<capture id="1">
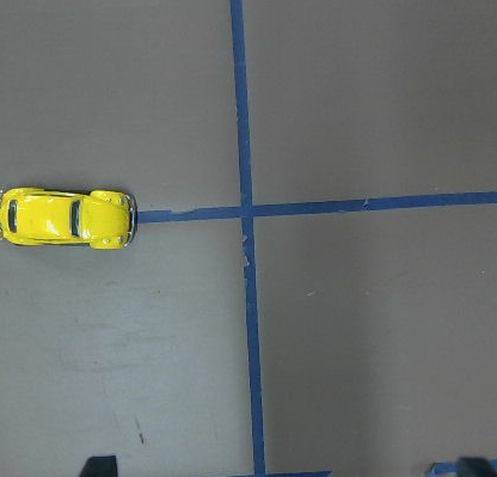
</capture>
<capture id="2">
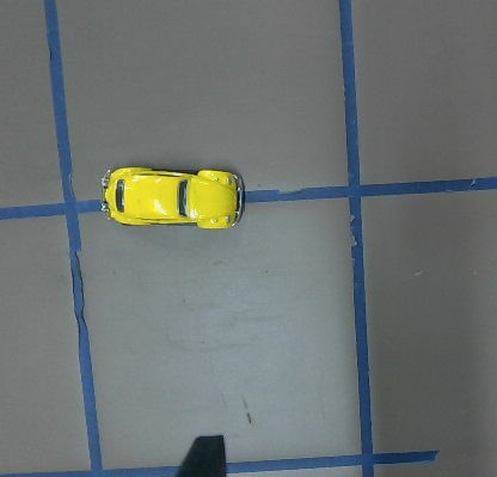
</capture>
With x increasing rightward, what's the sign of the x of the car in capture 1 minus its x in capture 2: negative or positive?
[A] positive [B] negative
B
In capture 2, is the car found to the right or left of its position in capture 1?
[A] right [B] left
A
